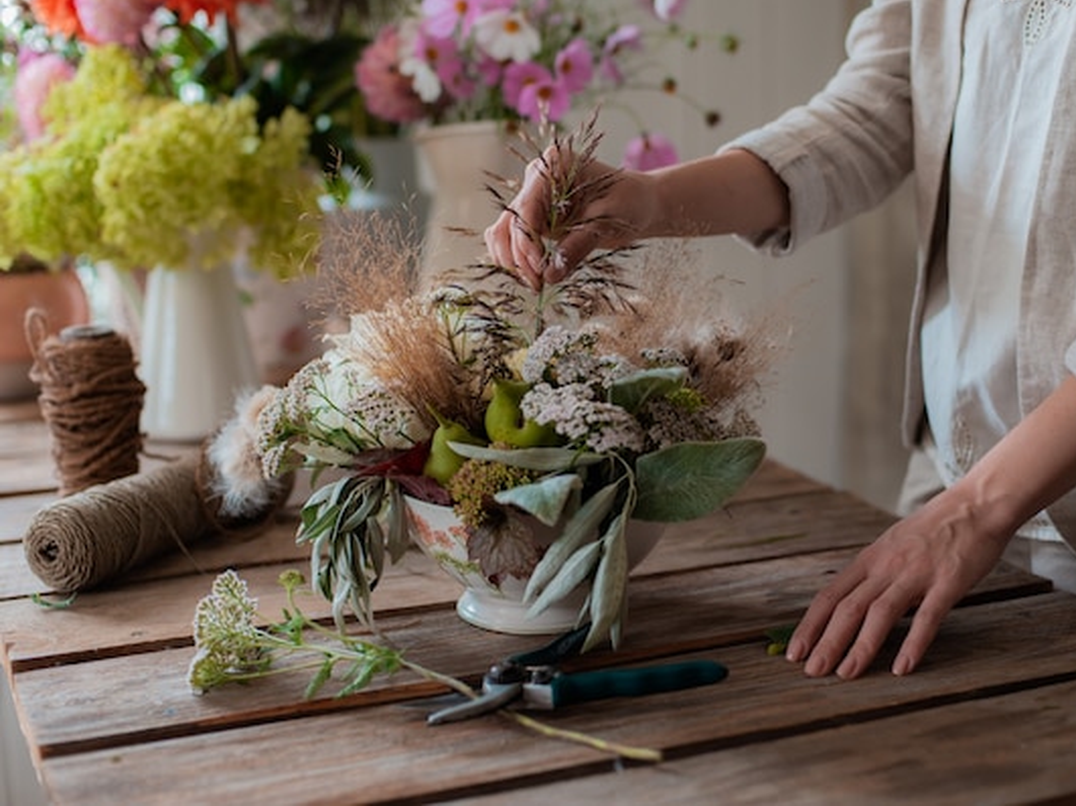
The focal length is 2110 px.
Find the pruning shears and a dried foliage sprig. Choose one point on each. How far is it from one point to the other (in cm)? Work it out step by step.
Pruning shears: at (572, 689), depth ≈ 133.4 cm
Dried foliage sprig: at (321, 657), depth ≈ 141.9 cm
Gap in the image plane ≈ 17.2 cm
Depth gap = 141.9 − 133.4 = 8.5 cm
Distance = √(gap in the image plane² + depth gap²) = √(17.2² + 8.5²) = 19.2 cm
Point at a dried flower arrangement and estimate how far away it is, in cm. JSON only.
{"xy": [519, 406], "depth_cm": 139.5}
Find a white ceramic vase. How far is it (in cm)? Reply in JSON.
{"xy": [507, 590], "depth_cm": 145.7}
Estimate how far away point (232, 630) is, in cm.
137.8
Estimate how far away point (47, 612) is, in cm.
153.6
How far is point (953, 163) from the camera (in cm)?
172.4
